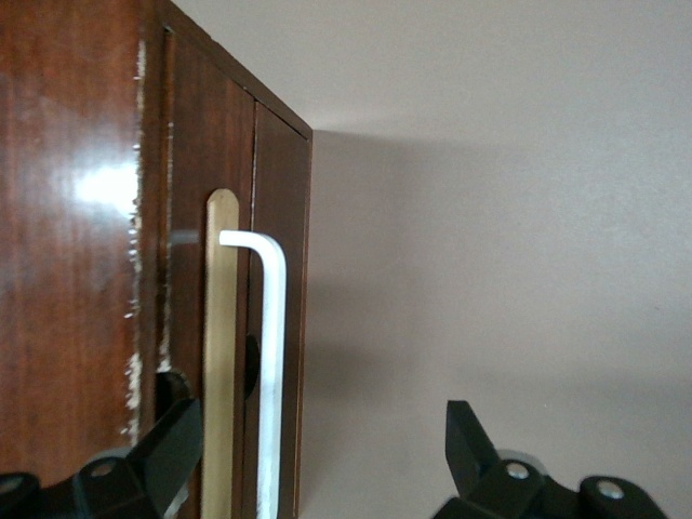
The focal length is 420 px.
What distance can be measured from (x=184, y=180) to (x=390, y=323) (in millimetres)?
218

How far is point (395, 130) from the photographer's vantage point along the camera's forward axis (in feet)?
1.120

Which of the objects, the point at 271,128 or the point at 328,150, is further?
the point at 328,150

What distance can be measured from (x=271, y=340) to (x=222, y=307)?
31mm

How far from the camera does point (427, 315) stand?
343 mm

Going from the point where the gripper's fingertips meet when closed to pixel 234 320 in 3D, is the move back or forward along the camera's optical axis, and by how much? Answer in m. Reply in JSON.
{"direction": "forward", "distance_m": 0.056}

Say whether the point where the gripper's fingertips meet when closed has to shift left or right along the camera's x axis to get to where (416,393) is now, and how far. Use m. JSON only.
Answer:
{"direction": "right", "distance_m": 0.066}

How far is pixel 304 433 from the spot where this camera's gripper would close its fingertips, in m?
0.227

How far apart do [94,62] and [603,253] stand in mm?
333

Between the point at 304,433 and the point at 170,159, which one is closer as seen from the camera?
the point at 170,159

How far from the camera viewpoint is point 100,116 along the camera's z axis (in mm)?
157

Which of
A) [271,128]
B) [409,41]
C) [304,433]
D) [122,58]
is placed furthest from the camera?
[304,433]

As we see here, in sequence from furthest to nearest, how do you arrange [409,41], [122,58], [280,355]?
[409,41], [280,355], [122,58]

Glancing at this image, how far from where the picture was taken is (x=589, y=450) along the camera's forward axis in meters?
0.321

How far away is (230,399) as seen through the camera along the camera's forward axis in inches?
8.69

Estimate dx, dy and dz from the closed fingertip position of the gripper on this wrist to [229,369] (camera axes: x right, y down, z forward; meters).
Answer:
(-0.052, -0.007, 0.054)

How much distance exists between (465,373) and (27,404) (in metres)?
0.283

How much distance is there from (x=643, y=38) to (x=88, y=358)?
397 millimetres

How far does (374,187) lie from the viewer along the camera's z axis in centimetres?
34.7

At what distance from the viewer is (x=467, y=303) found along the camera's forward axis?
1.100ft

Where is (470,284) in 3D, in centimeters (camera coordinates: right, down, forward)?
(9.7, 1.6, 33.4)

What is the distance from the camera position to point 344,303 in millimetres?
358

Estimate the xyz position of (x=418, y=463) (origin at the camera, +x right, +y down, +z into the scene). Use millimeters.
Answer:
(58, 167, 350)

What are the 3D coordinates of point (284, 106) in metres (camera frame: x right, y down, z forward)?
(-0.045, -0.111, 0.294)

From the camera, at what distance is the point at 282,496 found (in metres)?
0.330

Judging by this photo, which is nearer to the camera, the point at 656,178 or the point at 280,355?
the point at 280,355

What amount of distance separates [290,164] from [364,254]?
0.318 ft
